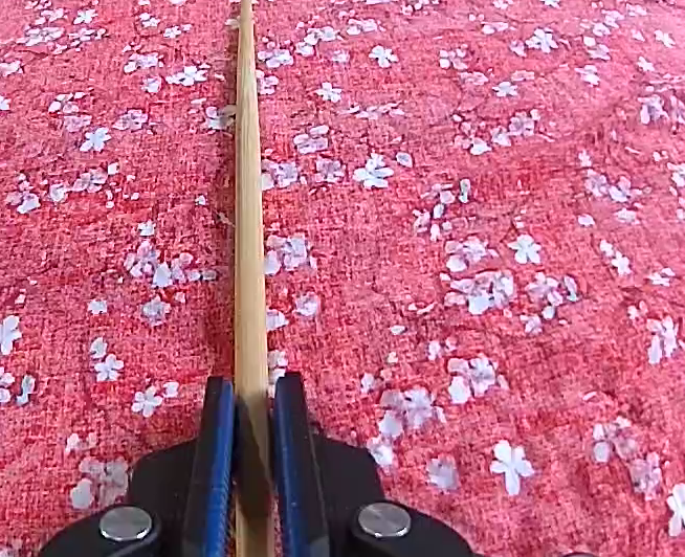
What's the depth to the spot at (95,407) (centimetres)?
13.0 centimetres
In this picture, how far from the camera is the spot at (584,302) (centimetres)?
15.4 centimetres
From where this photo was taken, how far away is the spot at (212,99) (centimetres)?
19.5 centimetres
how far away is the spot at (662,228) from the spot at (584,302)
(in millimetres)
42 millimetres
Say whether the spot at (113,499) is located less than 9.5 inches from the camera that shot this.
yes
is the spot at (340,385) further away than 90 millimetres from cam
yes
